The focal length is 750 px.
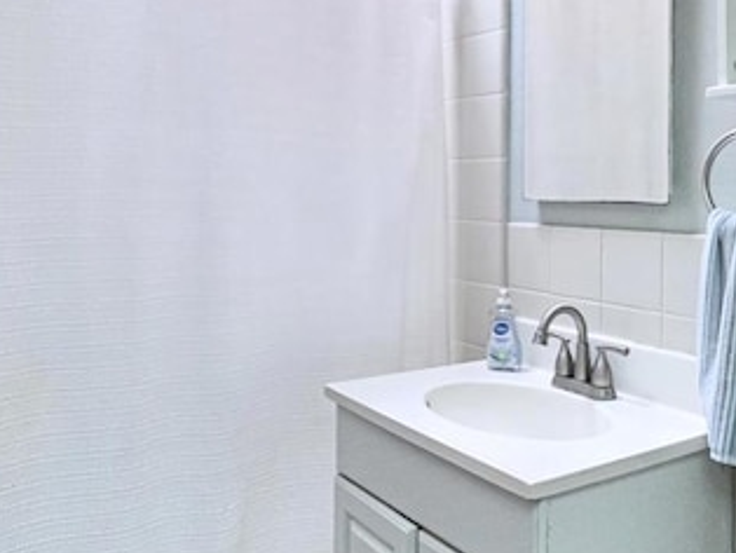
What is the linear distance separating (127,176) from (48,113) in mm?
190

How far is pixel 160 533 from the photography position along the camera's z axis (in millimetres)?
1693

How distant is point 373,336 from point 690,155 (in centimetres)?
91

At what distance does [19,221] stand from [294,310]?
2.01ft

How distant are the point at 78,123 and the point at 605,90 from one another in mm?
1093

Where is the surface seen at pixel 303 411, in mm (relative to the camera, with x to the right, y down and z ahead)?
(-147, 317, 1858)

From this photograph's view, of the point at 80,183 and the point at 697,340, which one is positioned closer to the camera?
the point at 697,340

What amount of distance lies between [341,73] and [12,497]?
1143 millimetres

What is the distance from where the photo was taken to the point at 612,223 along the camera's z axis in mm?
1567

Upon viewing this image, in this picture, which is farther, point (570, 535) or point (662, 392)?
point (662, 392)

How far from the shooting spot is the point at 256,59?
1724mm

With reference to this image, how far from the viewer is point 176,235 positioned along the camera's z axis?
1672 mm

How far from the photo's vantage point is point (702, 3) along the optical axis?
1.34m

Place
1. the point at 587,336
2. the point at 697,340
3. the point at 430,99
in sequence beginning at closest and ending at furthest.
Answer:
the point at 697,340
the point at 587,336
the point at 430,99

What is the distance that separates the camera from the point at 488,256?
1943 millimetres

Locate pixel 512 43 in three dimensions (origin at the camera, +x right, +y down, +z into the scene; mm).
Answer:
(366, -590, 1834)

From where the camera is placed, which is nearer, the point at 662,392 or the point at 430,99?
the point at 662,392

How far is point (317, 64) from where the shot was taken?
1.81 metres

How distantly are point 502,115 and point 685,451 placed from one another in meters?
0.97

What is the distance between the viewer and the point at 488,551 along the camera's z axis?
1.17 meters

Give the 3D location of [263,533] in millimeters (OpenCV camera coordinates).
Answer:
(-232, 588, 1825)

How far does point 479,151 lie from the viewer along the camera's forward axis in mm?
1966

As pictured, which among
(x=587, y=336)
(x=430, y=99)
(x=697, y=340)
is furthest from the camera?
(x=430, y=99)
